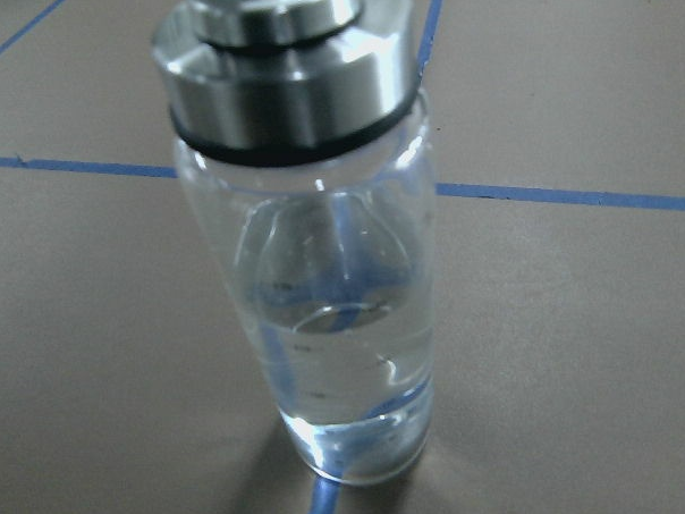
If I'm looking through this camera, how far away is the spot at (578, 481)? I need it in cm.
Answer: About 19.6 centimeters.
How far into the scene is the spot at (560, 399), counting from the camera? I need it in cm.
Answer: About 21.7 centimeters.
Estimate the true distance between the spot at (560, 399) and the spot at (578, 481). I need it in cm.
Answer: About 3.3 centimeters.
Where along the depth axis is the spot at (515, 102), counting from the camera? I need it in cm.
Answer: About 35.6 centimeters.
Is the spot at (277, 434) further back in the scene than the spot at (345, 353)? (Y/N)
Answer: Y.
